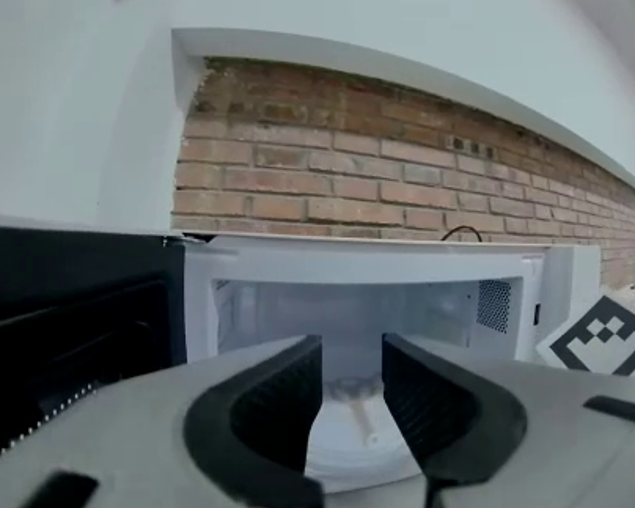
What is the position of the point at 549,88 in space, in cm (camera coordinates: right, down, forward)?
(75.3, -52.6, 43.8)

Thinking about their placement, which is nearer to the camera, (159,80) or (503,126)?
(159,80)

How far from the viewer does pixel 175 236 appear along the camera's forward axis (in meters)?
0.132

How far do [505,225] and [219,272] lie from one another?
791mm

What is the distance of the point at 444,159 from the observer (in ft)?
1.855

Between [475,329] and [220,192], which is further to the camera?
[220,192]

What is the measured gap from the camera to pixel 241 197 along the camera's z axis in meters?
0.505

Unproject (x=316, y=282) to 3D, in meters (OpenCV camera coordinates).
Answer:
(-0.001, 0.020, 0.165)

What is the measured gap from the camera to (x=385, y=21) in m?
0.366

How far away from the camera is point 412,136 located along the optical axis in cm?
55.0

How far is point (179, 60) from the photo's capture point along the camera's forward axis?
1.294 feet

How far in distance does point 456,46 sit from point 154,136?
72.3 centimetres

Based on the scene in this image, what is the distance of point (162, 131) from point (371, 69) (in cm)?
48.7

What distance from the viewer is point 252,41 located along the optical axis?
379 millimetres

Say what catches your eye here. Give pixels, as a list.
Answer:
- glass turntable plate (356, 438)

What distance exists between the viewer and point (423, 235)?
56.3cm

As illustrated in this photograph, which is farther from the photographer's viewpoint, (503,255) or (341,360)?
(341,360)
